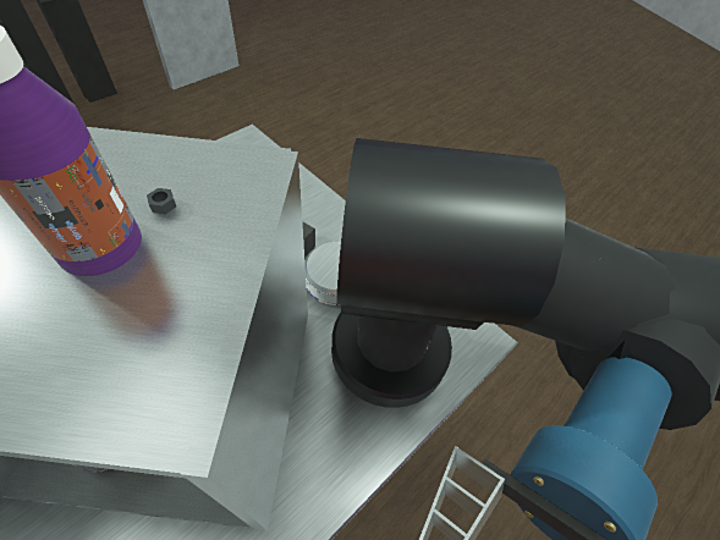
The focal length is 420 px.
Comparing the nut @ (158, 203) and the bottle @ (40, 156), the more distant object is the nut.
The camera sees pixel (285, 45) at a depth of 245.6 centimetres.
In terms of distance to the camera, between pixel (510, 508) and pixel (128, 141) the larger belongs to pixel (510, 508).
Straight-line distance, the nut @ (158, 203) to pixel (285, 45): 253.4 centimetres.
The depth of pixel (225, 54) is 219.1 centimetres.
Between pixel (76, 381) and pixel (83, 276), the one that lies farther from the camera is pixel (83, 276).
